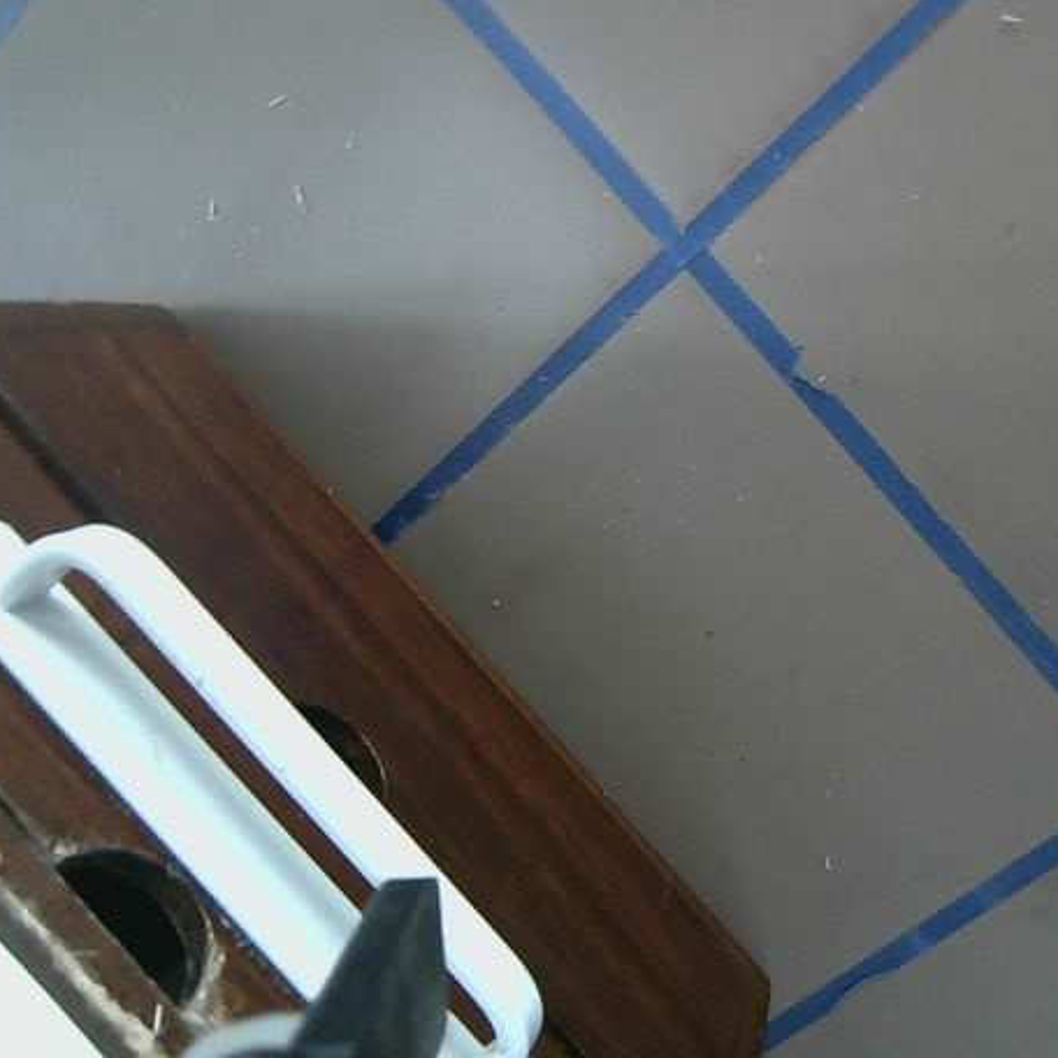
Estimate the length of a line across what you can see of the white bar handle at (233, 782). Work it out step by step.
Real size ≈ 3.9 cm
Opposite edges: (167, 843), (303, 720)
Size in the image = sqrt((303 - 167)^2 + (843 - 720)^2) = 183 px
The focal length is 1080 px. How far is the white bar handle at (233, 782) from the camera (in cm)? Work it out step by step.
Depth = focal length * real size / size in the image = 1080 * 3.9 / 183 = 23.0 cm
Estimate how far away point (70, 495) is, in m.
0.289
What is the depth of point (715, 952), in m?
0.384
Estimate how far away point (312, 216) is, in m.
0.387
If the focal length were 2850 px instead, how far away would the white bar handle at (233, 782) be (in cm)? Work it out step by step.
Depth = focal length * real size / size in the image = 2850 * 3.9 / 183 = 60.7 cm
